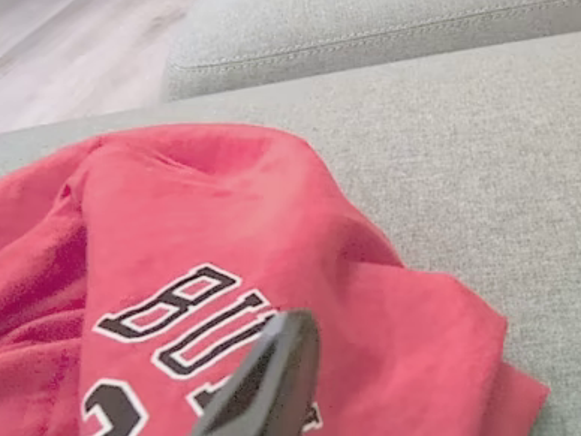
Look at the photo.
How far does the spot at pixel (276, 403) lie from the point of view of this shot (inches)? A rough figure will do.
Looks like 4 inches.

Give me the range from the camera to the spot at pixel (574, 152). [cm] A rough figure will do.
Its depth is about 27 centimetres.

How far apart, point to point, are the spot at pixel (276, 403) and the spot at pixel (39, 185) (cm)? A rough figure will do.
Best guess: 16 centimetres.

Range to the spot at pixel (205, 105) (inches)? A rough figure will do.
Its depth is about 17 inches.

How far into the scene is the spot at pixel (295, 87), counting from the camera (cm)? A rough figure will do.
I'd say 43 centimetres.

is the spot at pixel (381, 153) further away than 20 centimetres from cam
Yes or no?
yes

